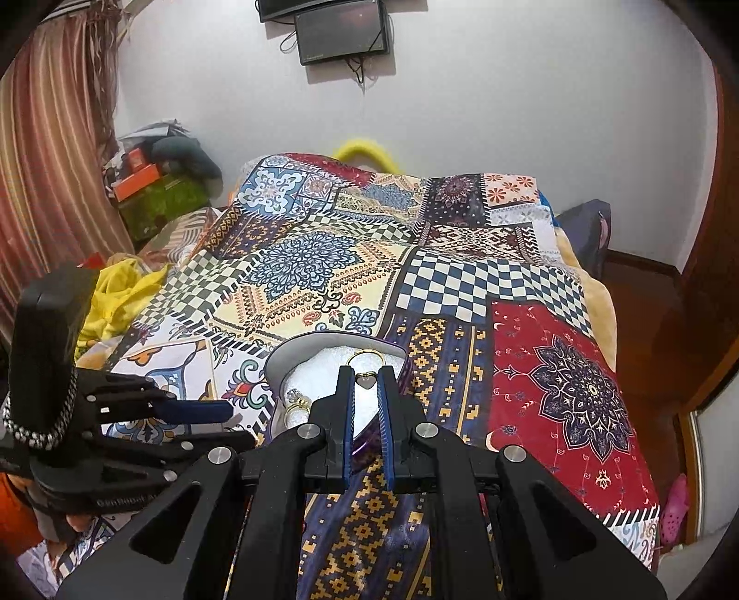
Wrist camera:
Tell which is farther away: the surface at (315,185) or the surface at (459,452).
surface at (315,185)
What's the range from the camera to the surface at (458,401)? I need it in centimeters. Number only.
17.5
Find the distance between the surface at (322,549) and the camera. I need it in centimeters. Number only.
11.3
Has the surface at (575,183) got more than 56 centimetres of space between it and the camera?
Yes.
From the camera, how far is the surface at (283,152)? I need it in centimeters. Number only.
131.6
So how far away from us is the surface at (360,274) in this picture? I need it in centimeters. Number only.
28.3
